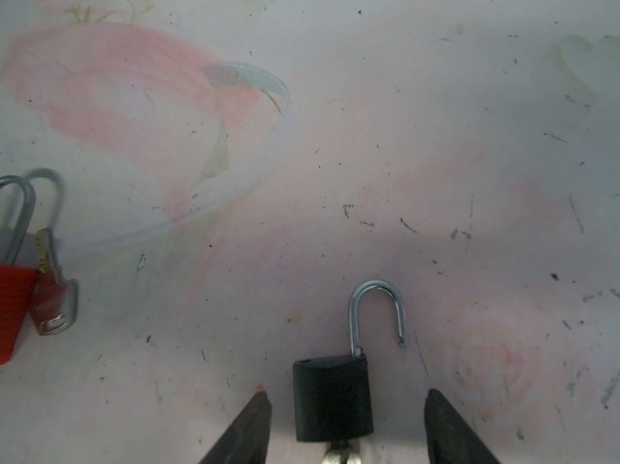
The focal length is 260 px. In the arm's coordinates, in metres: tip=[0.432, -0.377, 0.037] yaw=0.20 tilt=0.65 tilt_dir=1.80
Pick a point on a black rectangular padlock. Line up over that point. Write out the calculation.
Black rectangular padlock: at (331, 401)
Where the gripper would land: (342, 391)
Error right in the image ≈ -0.005 m
Error up in the image ≈ -0.003 m
Image right, in the arm's axes = (cos(yaw), sin(yaw)) = (cos(0.20), sin(0.20)) = (0.980, 0.199)
Image up, in the arm's axes = (-sin(yaw), cos(yaw)) = (-0.199, 0.980)
Move = error right * image right + error up * image up = -0.005 * (0.980, 0.199) + (-0.003) * (-0.199, 0.980) = (-0.004, -0.004) m
Goal = tip + move = (0.432, -0.377) + (-0.004, -0.004) = (0.428, -0.381) m
Length of the move = sqrt((-0.004)^2 + (-0.004)^2) = 0.006 m
Lined up already (within 0.02 m)? 0.006 < 0.02, so yes
